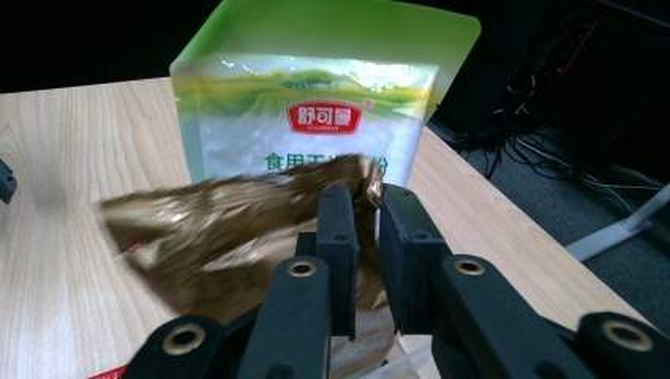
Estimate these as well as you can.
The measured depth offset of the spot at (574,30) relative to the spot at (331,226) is 1.42 metres.
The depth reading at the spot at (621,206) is 1.48 metres.
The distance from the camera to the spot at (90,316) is 0.24 metres.
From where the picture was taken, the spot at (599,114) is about 1.38 metres away.
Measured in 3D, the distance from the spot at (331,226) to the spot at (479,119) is 1.61 metres.
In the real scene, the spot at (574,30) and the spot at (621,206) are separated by 0.80 metres, point to point.
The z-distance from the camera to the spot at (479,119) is 1.52 metres.
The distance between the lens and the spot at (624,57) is 1.29 metres.
